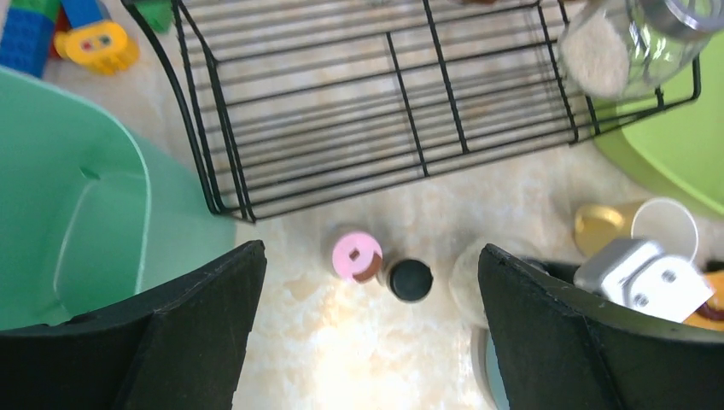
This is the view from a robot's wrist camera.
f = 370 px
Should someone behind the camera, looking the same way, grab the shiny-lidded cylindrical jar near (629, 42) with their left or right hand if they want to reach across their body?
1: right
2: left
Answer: 2
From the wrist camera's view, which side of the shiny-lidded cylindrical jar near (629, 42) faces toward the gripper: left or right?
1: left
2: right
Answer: 1
